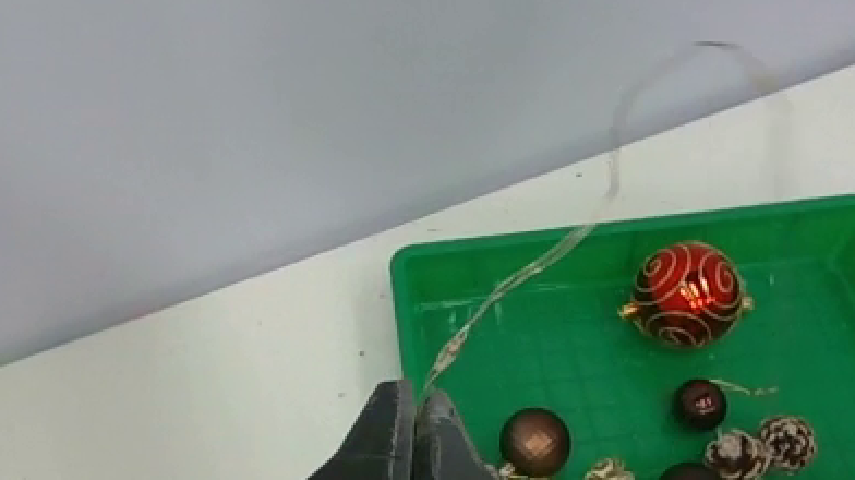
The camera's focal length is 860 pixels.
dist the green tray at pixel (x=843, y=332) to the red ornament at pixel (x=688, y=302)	14.6 centimeters
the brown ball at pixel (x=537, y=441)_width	4.6 centimeters
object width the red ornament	7.4 centimeters
